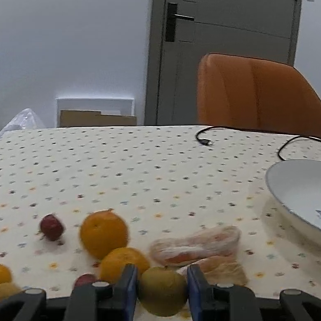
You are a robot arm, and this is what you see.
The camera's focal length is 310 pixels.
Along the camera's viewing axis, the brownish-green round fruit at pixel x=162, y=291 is 12cm out.
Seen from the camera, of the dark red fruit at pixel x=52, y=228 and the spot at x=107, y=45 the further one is the spot at x=107, y=45.
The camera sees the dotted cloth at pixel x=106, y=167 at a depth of 42cm.
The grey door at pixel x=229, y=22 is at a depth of 162cm.
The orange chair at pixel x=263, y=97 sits 81cm from the camera.
